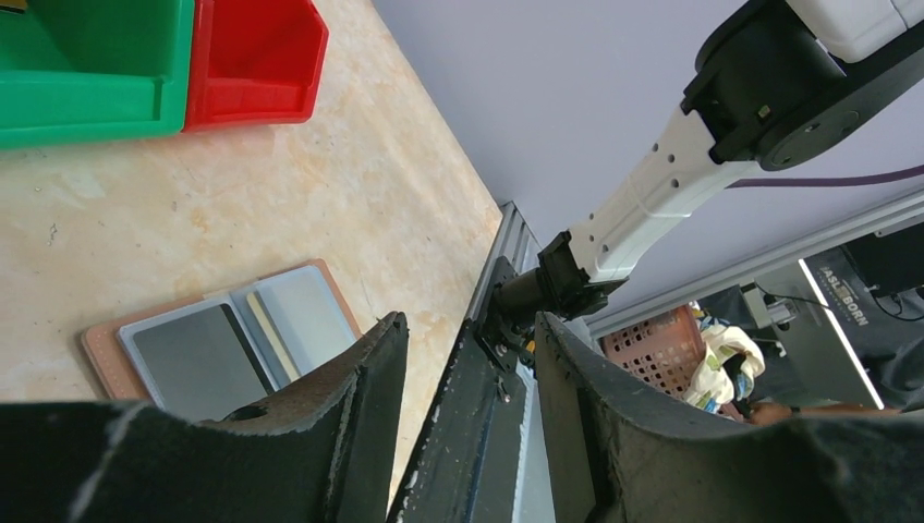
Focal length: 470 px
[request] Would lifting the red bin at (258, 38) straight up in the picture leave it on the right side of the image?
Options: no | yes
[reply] no
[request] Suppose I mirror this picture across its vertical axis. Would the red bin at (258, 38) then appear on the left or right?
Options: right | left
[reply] right
